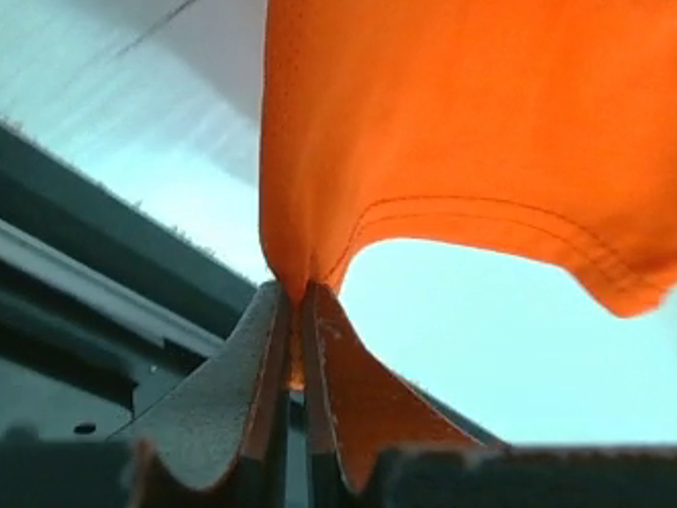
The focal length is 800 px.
Find the cloth. Give the pixel, then the depth in centimeters. Answer 'can't see it' if you can't see it.
Answer: [525, 7], 15.6 cm
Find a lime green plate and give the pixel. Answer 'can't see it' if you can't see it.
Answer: can't see it
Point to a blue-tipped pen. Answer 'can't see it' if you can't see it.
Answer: can't see it
